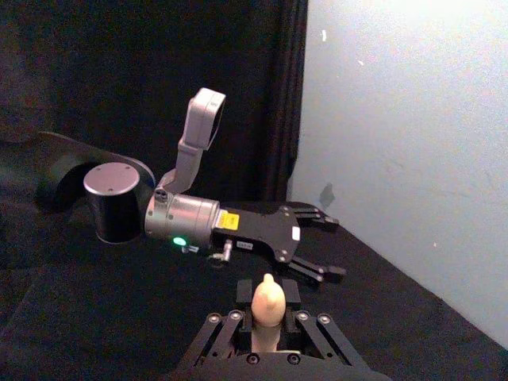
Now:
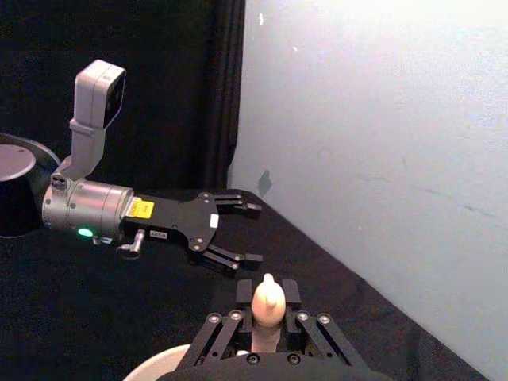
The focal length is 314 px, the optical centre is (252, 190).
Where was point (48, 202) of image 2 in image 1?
[150, 213]
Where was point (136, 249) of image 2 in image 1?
[226, 258]
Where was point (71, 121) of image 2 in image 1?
[179, 142]
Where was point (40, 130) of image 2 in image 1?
[121, 146]
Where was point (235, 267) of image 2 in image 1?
[320, 279]
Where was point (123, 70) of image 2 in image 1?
[223, 96]
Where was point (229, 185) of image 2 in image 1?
[289, 198]
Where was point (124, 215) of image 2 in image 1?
[214, 226]
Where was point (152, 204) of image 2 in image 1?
[237, 216]
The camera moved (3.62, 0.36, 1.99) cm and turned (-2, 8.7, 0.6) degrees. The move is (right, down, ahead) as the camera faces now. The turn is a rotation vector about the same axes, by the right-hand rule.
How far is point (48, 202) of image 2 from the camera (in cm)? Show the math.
In image 1: (150, 213)
Lens distortion: small
With the camera's turn undone = (150, 213) rotated by (2, -8.7, -0.6) degrees = (95, 205)
Disparity in x = 95 - 48 = 47 px
Pixels from centre = 95 - 252 = -157 px
Depth = (focal length * move right - pixels from centre * move ahead) / disparity = (314 * 3.62 - (-157) * 1.99) / 47 = (1136.68 - (-312.43)) / 47 = 1449.11 / 47 = 30.8 cm
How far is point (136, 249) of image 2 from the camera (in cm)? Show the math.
In image 1: (226, 258)
Lens distortion: small
With the camera's turn undone = (226, 258) rotated by (2, -8.7, -0.6) degrees = (178, 249)
Disparity in x = 178 - 136 = 42 px
Pixels from centre = 178 - 252 = -74 px
Depth = (focal length * move right - pixels from centre * move ahead) / disparity = (314 * 3.62 - (-74) * 1.99) / 42 = (1136.68 - (-147.26)) / 42 = 1283.94 / 42 = 30.6 cm
